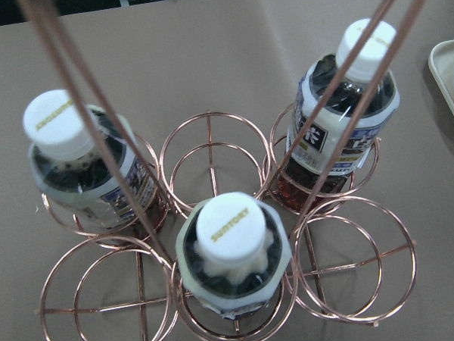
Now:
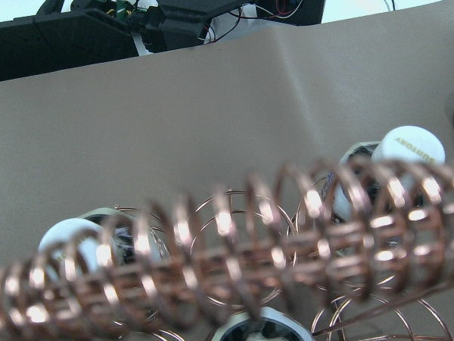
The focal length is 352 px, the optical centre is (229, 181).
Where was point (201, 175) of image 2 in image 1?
[182, 118]
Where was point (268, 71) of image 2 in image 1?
[249, 23]
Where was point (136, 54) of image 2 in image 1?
[118, 5]
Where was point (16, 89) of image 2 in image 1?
out of view
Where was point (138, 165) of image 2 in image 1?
[120, 108]
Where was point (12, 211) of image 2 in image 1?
out of view
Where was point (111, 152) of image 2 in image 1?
[93, 96]
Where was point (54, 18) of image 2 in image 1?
out of view
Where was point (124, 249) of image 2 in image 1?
[103, 131]
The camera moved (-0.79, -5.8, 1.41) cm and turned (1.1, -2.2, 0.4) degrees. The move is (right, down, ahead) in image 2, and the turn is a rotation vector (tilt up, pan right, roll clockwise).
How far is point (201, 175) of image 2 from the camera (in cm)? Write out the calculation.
In image 1: (182, 118)
Lens distortion: small
Corrected for the turn = (182, 118) rotated by (-1.1, 2.2, -0.4) degrees = (195, 125)
Disparity in y = 125 - 175 = -50 px
Pixels from centre = 125 - 181 = -56 px
Depth = (focal length * move down - pixels from centre * move ahead) / disparity = (352 * (-5.8) - (-56) * 1.41) / (-50) = (-2041.6 - (-78.96)) / (-50) = -1962.64 / (-50) = 39.3 cm
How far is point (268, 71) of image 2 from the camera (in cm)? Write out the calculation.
In image 1: (249, 23)
Lens distortion: small
Corrected for the turn = (249, 23) rotated by (-1.1, 2.2, -0.4) degrees = (261, 30)
Disparity in y = 30 - 71 = -41 px
Pixels from centre = 30 - 181 = -151 px
Depth = (focal length * move down - pixels from centre * move ahead) / disparity = (352 * (-5.8) - (-151) * 1.41) / (-41) = (-2041.6 - (-212.91)) / (-41) = -1828.69 / (-41) = 44.6 cm
